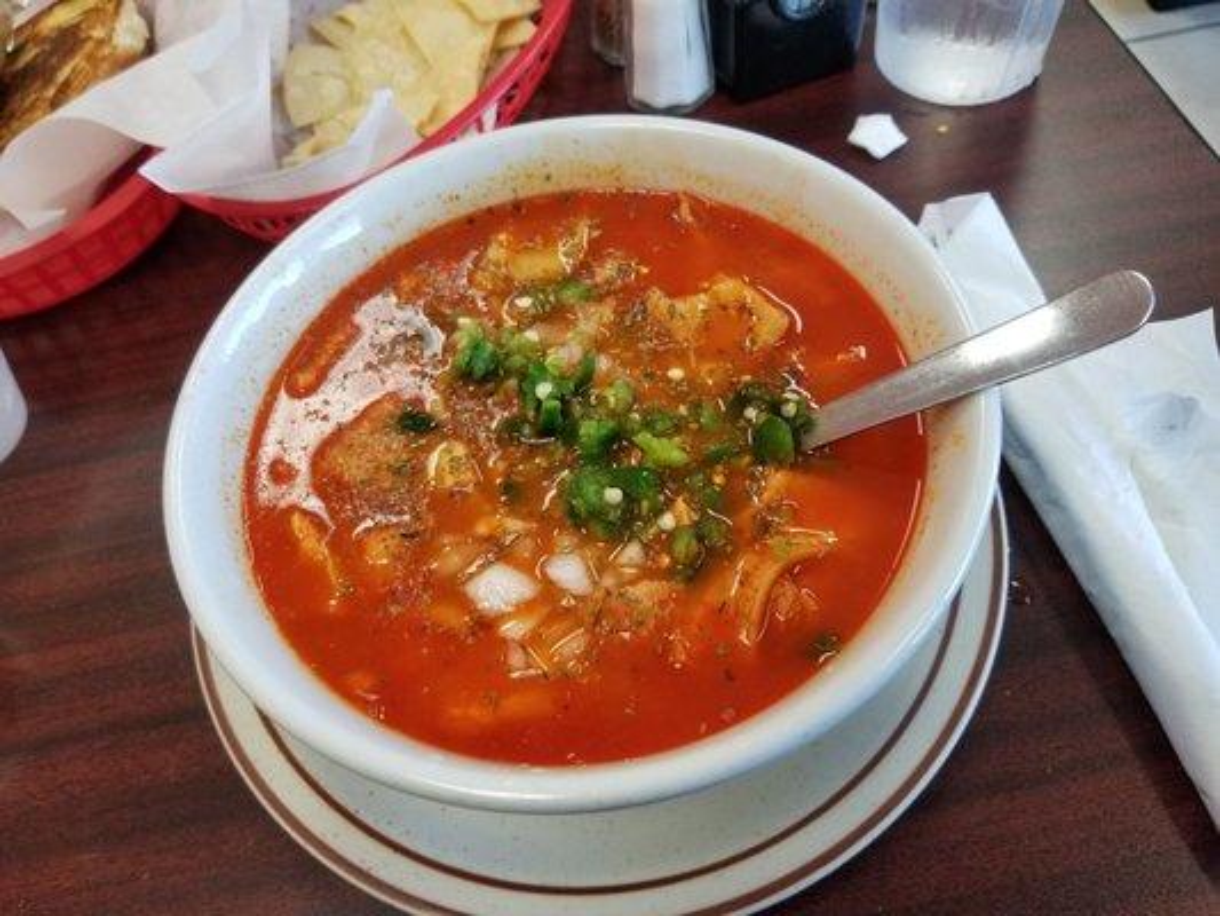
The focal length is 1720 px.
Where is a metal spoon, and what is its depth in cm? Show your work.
Location: (994, 353)
Edges: (802, 440), (1150, 289)
Apparent size = sqrt((1150 - 802)^2 + (440 - 289)^2) = 379 px
Actual size ≈ 8.0 cm
Depth = focal length * actual size / apparent size = 1720 * 8.0 / 379 = 36.3 cm
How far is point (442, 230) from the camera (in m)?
0.451
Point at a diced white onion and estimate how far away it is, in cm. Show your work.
Location: (500, 589)
Edges: (465, 591), (536, 585)
Apparent size = sqrt((536 - 465)^2 + (591 - 585)^2) = 71 px
Actual size ≈ 1.6 cm
Depth = focal length * actual size / apparent size = 1720 * 1.6 / 71 = 38.8 cm
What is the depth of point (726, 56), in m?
0.515
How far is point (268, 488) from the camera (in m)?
0.410
